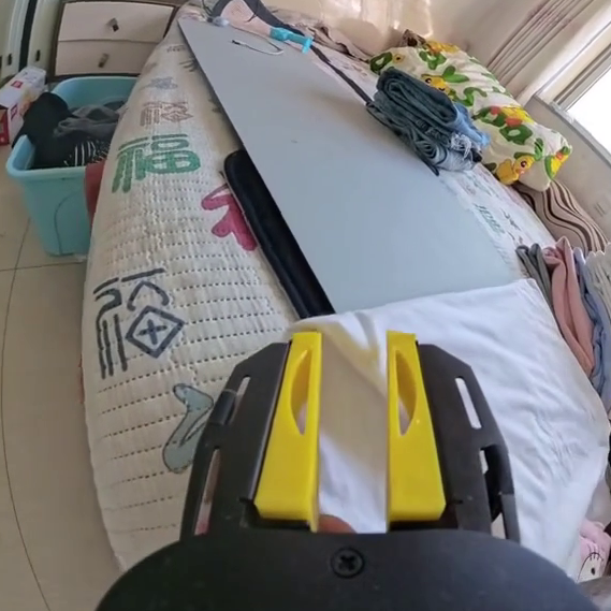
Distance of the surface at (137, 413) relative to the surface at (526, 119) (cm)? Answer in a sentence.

The actual distance between the surface at (526, 119) and the surface at (137, 413) is close to 168.4 cm.

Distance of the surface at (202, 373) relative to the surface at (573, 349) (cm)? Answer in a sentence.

The actual distance between the surface at (573, 349) and the surface at (202, 373) is close to 62.6 cm.

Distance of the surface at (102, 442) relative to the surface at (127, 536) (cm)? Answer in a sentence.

The actual distance between the surface at (127, 536) and the surface at (102, 442) is close to 5.5 cm.

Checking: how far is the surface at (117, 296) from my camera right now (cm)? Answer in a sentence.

In camera coordinates, the surface at (117, 296) has a depth of 18.5 cm.

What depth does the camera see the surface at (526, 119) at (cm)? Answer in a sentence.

Measured from the camera, the surface at (526, 119) is 100.6 cm away.

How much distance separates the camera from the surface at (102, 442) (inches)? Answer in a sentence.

The surface at (102, 442) lies at roughly 5.7 in from the camera.

